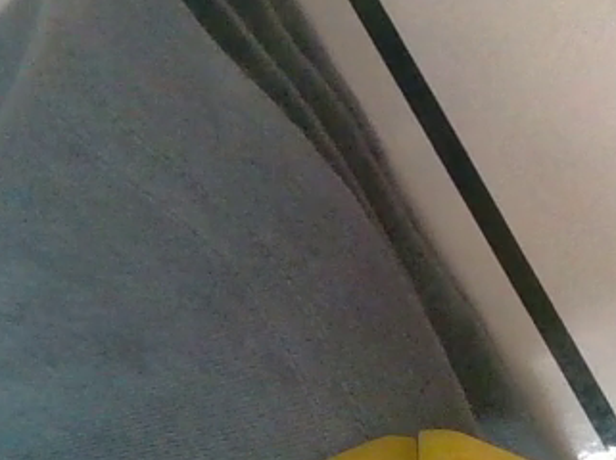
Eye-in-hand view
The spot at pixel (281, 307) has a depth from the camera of 4.4 inches.
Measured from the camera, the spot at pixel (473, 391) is 4.4 inches away.
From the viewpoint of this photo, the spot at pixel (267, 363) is 4.5 inches away.
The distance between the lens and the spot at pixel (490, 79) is 4.0 inches.
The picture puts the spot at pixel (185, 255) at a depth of 4.5 inches.
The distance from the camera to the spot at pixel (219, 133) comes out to 4.2 inches.
